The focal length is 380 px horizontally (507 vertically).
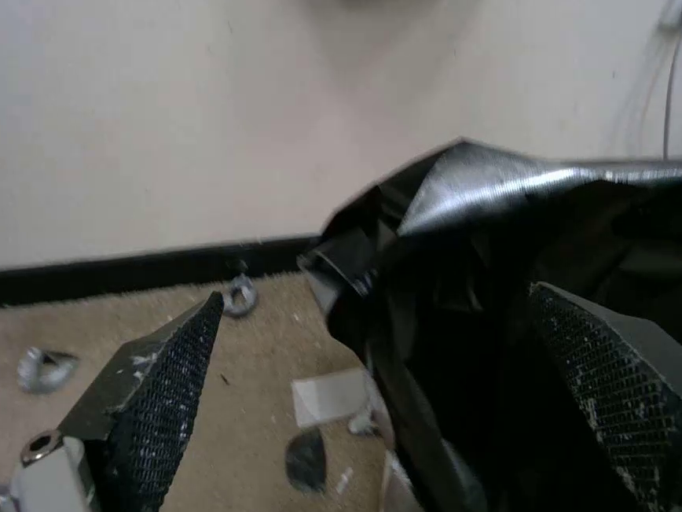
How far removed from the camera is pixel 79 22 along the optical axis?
1.307 feet

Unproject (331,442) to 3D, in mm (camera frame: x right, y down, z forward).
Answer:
(-12, 173, 468)

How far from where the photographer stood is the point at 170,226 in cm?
54.8

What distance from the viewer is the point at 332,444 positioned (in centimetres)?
46.6

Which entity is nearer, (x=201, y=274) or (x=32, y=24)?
(x=32, y=24)

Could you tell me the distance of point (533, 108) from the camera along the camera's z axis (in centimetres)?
57.0

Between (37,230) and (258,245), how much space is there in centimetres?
28.7

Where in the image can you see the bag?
(472, 294)

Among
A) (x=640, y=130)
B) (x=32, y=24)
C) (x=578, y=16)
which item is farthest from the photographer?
(x=640, y=130)

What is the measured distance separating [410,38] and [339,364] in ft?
1.092

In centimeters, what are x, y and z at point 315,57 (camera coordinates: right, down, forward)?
(-3.1, -17.9, 46.6)

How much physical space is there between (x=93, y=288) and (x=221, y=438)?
0.901 ft

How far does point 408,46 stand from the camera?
48.3cm

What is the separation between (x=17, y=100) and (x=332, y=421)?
451 millimetres

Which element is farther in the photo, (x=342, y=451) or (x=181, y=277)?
(x=181, y=277)

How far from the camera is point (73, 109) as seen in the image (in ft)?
1.444

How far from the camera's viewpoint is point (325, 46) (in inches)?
18.21

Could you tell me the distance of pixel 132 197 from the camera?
51.2 cm
